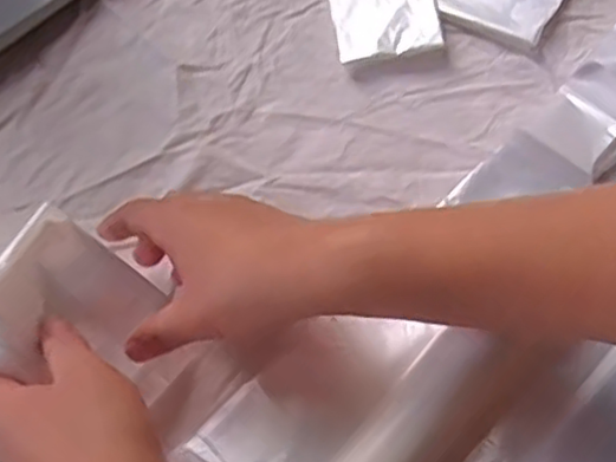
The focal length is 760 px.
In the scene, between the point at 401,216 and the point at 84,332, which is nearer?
the point at 401,216

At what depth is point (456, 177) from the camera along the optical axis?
0.440 metres

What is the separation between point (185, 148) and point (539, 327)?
254 mm

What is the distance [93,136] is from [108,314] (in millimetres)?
138

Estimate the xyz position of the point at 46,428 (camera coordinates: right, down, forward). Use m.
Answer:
(-0.103, 0.080, 0.313)

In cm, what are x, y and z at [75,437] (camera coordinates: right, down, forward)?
(-9.2, 8.4, 31.0)

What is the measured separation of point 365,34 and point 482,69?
74mm

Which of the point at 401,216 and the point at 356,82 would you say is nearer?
the point at 401,216

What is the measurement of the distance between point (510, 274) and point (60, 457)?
0.629 feet

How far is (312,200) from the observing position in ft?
1.480

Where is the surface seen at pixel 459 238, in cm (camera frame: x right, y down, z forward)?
(6.0, 0.3, 29.7)

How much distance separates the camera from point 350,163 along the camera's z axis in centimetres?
45.5

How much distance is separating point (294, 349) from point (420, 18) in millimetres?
222

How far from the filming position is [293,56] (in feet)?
1.630

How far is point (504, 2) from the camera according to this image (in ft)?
1.594

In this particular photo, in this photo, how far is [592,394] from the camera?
35.5 cm

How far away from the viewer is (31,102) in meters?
0.506

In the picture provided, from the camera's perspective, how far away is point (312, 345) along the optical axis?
0.395m

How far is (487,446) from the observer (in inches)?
14.12

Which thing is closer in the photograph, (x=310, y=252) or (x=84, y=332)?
(x=310, y=252)

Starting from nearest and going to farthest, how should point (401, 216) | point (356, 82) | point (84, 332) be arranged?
point (401, 216) < point (84, 332) < point (356, 82)

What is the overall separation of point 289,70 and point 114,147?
0.114m

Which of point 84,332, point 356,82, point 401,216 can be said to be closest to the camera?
point 401,216
